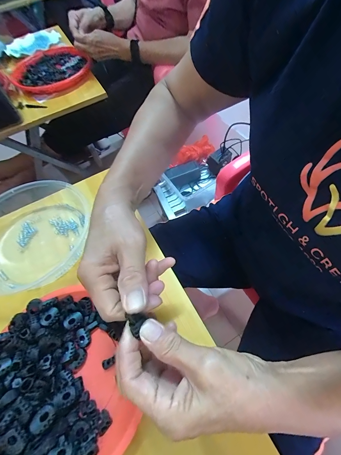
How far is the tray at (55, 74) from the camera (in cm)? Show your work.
Edges: (13, 84), (90, 59)
Physical size ≈ 26.5 cm
Size in the image = √((90 − 13)² + (84 − 59)²) = 81 px
Focal length ≈ 230 px
Distance = focal length × physical size ÷ size in the image = 230 × 26.5 ÷ 81 = 75.2 cm
